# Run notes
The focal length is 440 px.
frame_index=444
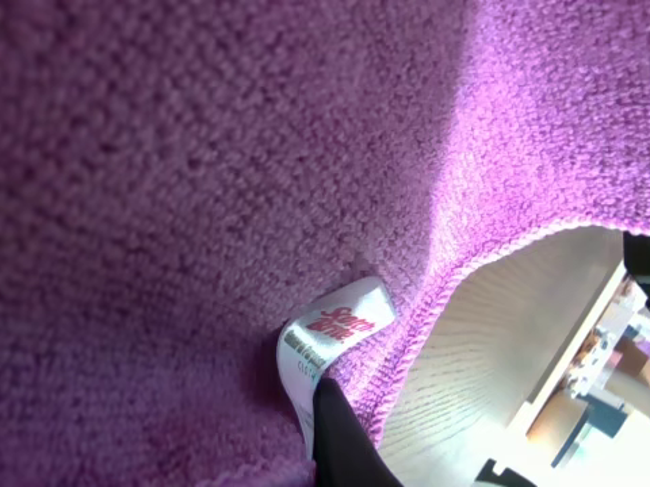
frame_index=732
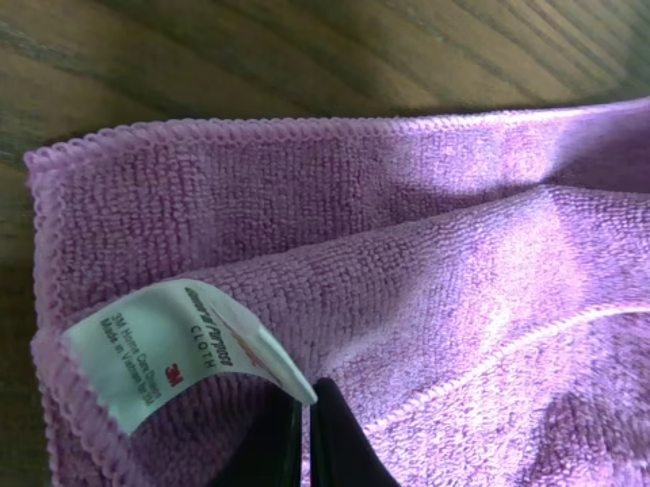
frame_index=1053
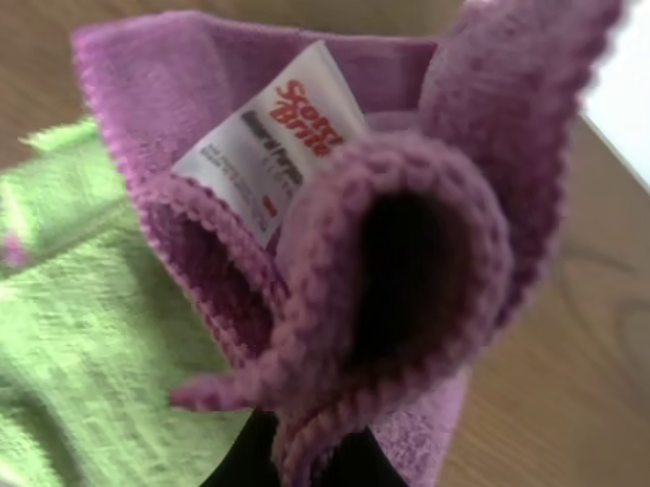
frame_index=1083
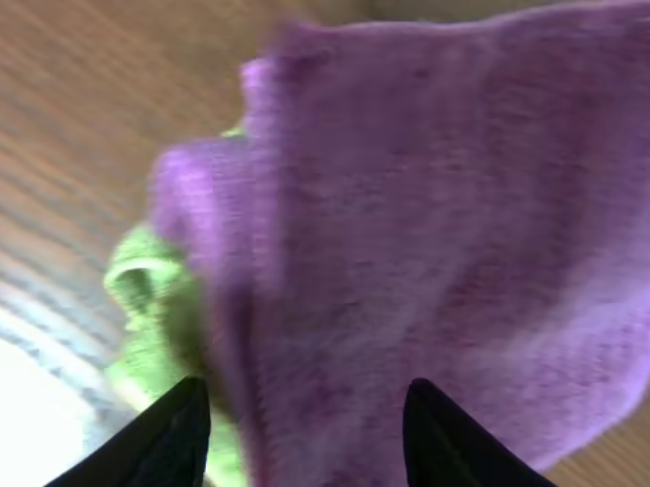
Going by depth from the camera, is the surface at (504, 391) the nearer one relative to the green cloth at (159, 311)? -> no
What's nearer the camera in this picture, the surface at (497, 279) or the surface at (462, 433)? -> In this photo, of the surface at (497, 279) and the surface at (462, 433), the one closer to the camera is the surface at (462, 433).
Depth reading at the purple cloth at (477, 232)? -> The purple cloth at (477, 232) has a depth from the camera of 12.7 centimetres.
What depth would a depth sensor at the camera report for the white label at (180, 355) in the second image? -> By my estimate, the white label at (180, 355) in the second image is 7.9 centimetres from the camera.
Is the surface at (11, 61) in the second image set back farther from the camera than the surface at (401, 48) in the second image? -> no
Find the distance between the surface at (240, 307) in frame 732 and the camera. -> From where the picture was taken, the surface at (240, 307) in frame 732 is about 8.0 centimetres away.
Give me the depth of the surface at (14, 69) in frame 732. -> The distance between the lens and the surface at (14, 69) in frame 732 is 7.3 centimetres.
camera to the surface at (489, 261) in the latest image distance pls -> The depth at the surface at (489, 261) in the latest image is 13.0 centimetres.
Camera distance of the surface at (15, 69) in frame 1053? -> Looking through the camera, the surface at (15, 69) in frame 1053 is about 17.4 centimetres away.
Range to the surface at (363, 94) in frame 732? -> Measured from the camera, the surface at (363, 94) in frame 732 is 11.2 centimetres away.
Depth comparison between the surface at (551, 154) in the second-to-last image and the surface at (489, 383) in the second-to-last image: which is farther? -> Checking the surface at (551, 154) in the second-to-last image against the surface at (489, 383) in the second-to-last image, the farther from the camera turns out to be the surface at (489, 383) in the second-to-last image.
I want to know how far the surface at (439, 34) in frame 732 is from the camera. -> In camera coordinates, the surface at (439, 34) in frame 732 has a depth of 12.3 centimetres.
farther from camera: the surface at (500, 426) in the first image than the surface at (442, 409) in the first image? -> yes
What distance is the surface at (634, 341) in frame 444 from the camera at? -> The camera's distance to the surface at (634, 341) in frame 444 comes out to 149.2 centimetres.
